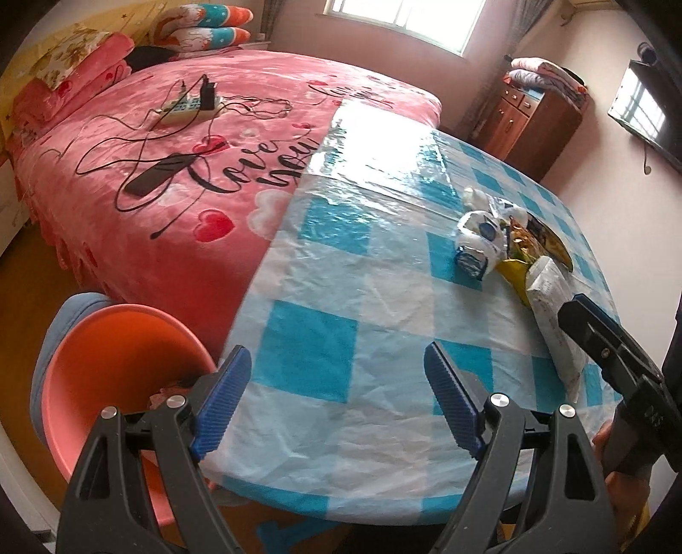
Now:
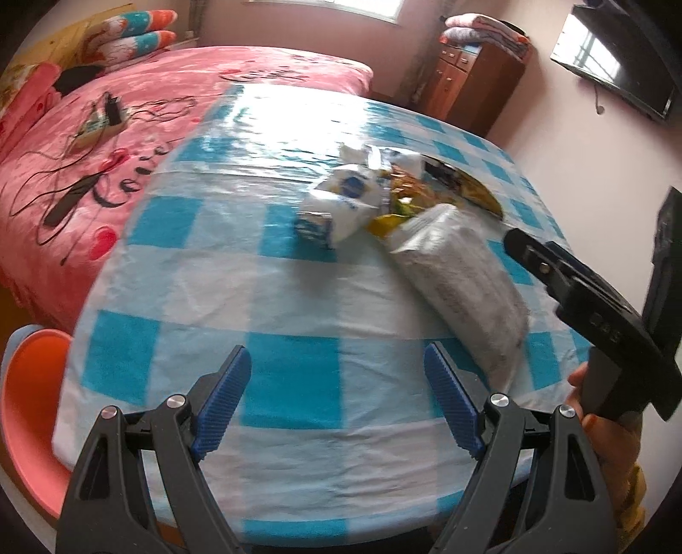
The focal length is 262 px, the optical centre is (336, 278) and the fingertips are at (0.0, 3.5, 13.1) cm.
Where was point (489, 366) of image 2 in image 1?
[569, 380]
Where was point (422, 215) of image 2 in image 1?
[535, 264]
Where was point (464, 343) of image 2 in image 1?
[555, 362]
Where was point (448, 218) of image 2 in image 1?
[550, 268]
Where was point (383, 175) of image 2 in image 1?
[502, 224]
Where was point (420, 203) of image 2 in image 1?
[533, 254]
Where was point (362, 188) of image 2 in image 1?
[495, 234]
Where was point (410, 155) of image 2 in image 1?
[518, 210]
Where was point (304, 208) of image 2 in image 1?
[465, 243]
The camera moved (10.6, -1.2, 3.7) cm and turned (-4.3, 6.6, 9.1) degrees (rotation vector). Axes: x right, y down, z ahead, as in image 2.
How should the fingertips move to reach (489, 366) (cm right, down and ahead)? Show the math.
Match in image 1: (569, 380)
Lens distortion: too large to triangulate
Depth ≈ 15.2 cm
Right of the camera ≈ 10.6 cm
Down from the camera ≈ 6.2 cm
From the fingertips = (right, down, depth) - fingertips = (10.6, 6.2, 15.2) - (0.0, 3.5, 13.1) = (10.6, 2.7, 2.1) cm
Is that point where the fingertips would close? no
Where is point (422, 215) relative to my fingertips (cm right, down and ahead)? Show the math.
Match in image 1: (535, 264)
Lens distortion: too large to triangulate
Depth ≈ 19.3 cm
Right of the camera ≈ 6.7 cm
Down from the camera ≈ -4.9 cm
From the fingertips = (right, down, depth) - fingertips = (6.7, -4.9, 19.3) - (0.0, 3.5, 13.1) = (6.7, -8.4, 6.2) cm
Is that point where the fingertips would close? no
